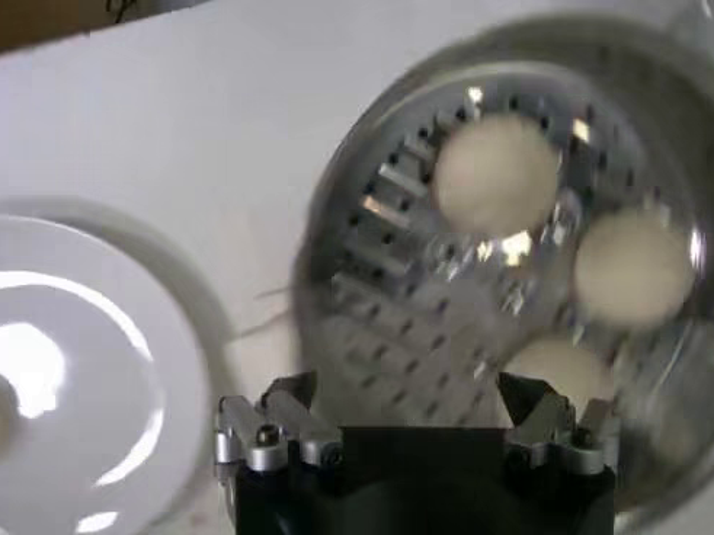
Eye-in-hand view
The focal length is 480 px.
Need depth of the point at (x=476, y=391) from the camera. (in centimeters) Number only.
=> 33.0
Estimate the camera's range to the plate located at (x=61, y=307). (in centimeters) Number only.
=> 43.7
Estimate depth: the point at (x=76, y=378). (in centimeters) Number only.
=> 44.9
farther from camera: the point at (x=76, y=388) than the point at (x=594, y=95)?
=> Yes
